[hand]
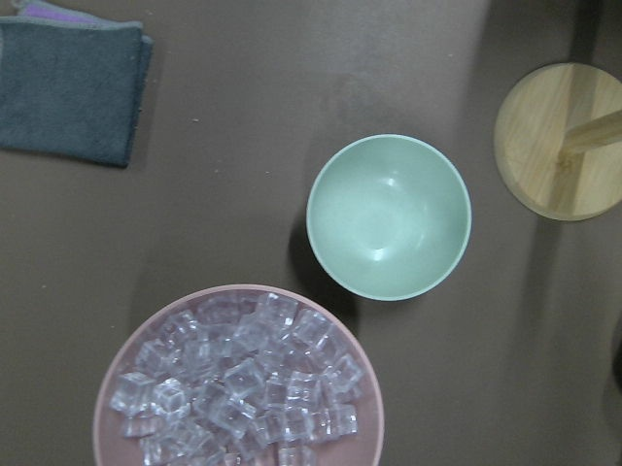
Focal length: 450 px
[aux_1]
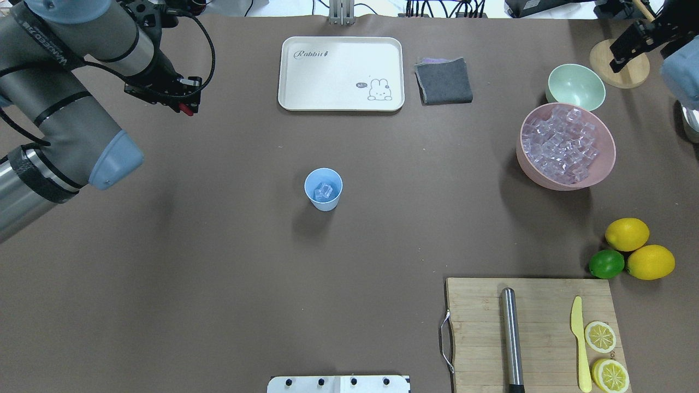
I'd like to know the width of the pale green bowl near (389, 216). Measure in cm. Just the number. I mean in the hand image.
13.4
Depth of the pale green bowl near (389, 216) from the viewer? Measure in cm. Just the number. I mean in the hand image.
41.0
